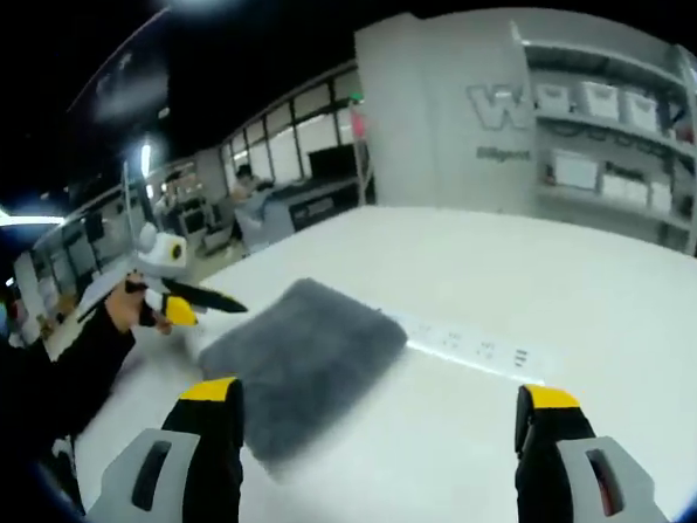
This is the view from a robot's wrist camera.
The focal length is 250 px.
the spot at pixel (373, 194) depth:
280.5 centimetres
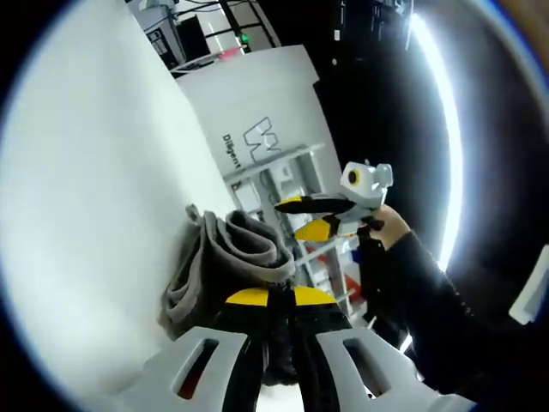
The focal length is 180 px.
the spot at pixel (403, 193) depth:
213.0 centimetres
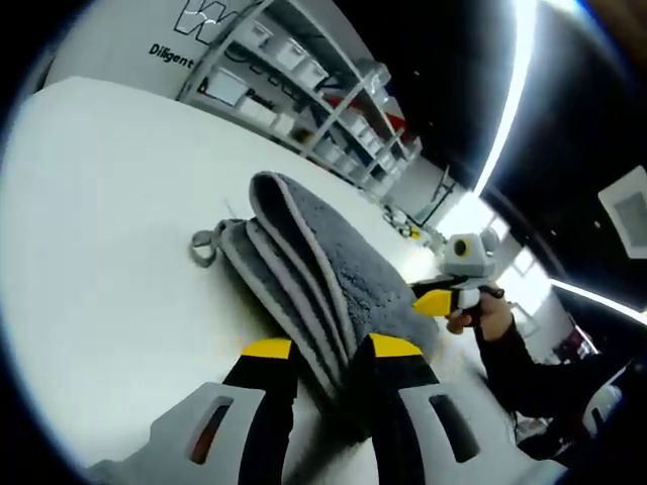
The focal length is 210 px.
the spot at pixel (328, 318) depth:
10.6 centimetres
